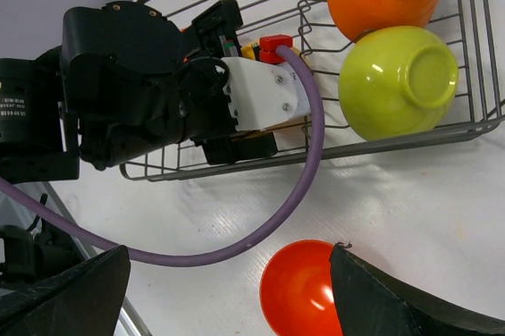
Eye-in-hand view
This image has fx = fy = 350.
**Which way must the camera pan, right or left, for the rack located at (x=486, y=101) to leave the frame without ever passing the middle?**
Left.

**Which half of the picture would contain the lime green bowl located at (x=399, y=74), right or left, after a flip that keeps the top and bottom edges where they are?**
Left.

